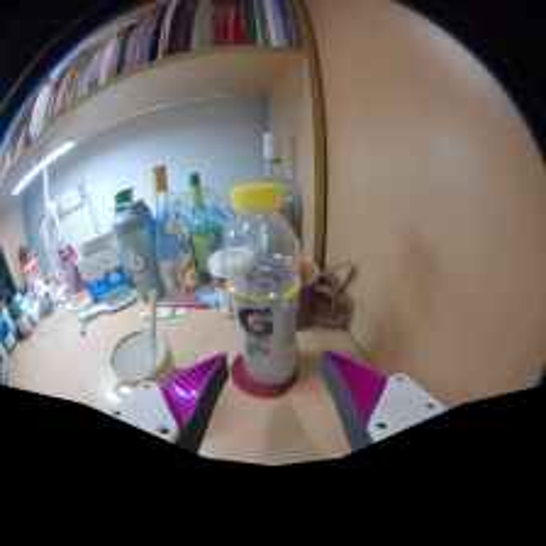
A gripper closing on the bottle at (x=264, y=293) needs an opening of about 2.5 in.
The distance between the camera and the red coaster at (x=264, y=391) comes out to 9.9 in.
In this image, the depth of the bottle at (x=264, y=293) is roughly 6.8 in.
